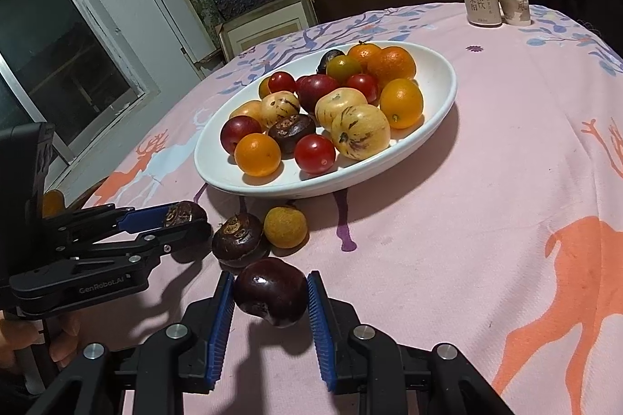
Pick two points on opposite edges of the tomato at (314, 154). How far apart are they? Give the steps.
Physical span ≈ 2.9 cm
Edges: (295, 148), (334, 161)
Apparent span = √((334 - 295)² + (161 - 148)²) = 41 px
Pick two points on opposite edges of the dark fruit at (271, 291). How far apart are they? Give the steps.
Physical span ≈ 2.6 cm
Edges: (260, 317), (285, 262)
Apparent span = √((285 - 260)² + (317 - 262)²) = 60 px
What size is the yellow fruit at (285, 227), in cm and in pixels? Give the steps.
Physical span ≈ 2.7 cm
Edges: (263, 227), (307, 227)
Apparent span = 307 - 263 = 44 px
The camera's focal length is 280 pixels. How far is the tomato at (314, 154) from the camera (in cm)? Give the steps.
Depth = focal length · physical span / apparent span = 280 · 2.9 / 41 = 19.8 cm
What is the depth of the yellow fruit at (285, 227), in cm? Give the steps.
Depth = focal length · physical span / apparent span = 280 · 2.7 / 44 = 17.2 cm
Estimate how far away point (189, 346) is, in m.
0.074
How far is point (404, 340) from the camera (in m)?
0.107
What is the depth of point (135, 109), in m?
1.284
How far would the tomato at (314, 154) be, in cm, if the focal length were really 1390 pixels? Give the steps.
Depth = focal length · physical span / apparent span = 1390 · 2.9 / 41 = 98.3 cm
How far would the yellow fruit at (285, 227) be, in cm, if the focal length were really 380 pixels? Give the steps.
Depth = focal length · physical span / apparent span = 380 · 2.7 / 44 = 23.3 cm
